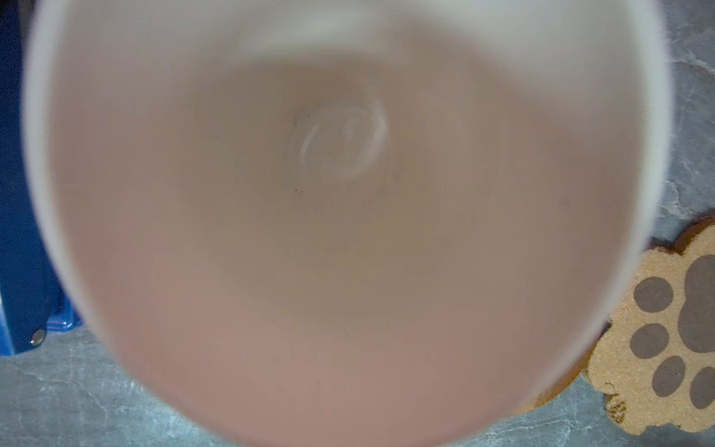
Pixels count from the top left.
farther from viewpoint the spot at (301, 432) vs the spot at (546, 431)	The spot at (546, 431)
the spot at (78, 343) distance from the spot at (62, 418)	39 mm
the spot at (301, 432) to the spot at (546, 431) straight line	207 mm
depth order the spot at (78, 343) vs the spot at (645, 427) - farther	The spot at (645, 427)
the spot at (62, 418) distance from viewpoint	139 mm
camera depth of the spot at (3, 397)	133 mm
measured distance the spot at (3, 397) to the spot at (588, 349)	311 mm
